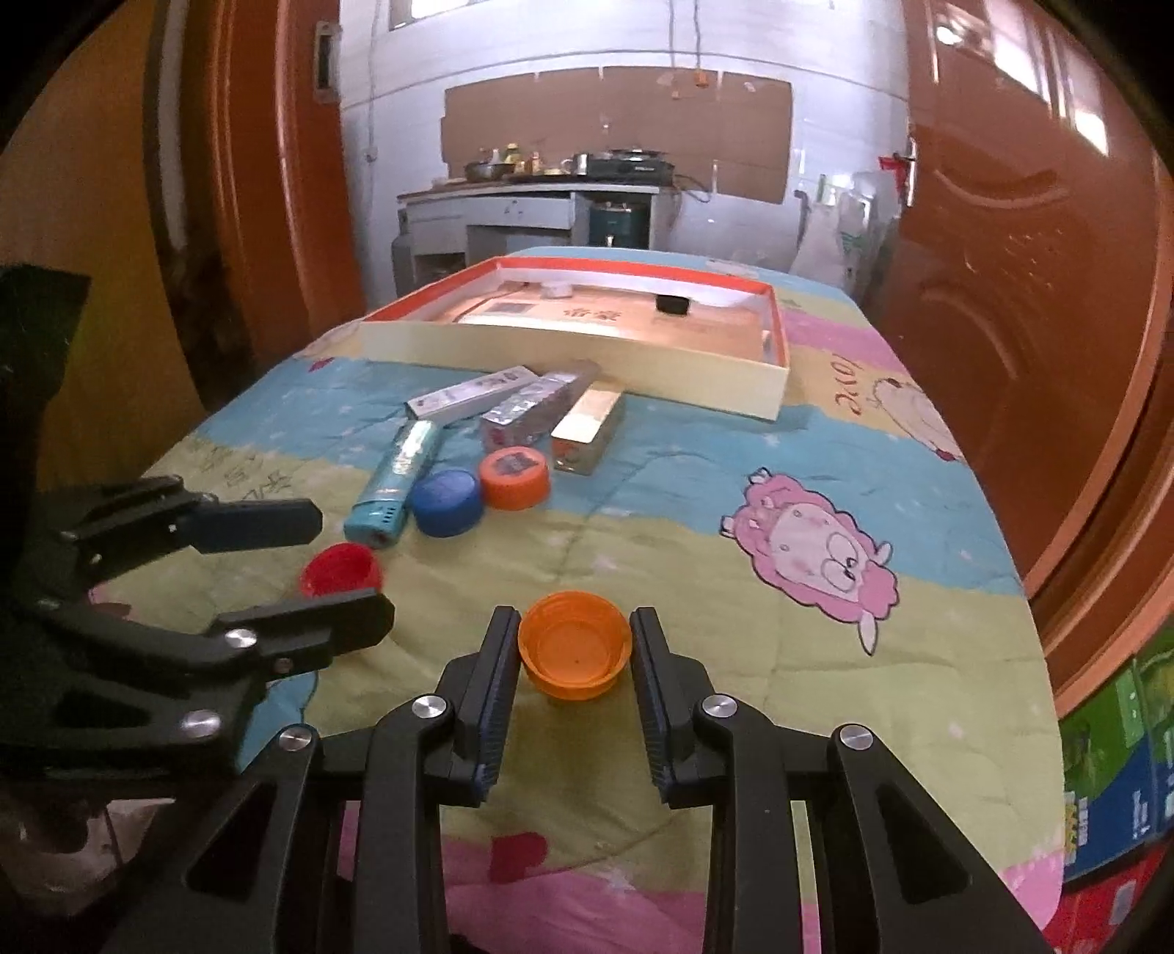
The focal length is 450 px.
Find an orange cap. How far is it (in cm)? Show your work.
Position in the image: (515, 475)
Endpoints: (481, 482), (550, 474)
Span in the image = sqrt((550 - 481)^2 + (482 - 474)^2) = 69 px
Physical span ≈ 2.9 cm
Depth = focal length * physical span / span in the image = 450 * 2.9 / 69 = 18.9 cm
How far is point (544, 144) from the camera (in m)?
1.753
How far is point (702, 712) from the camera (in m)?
0.077
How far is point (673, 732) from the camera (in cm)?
7.4
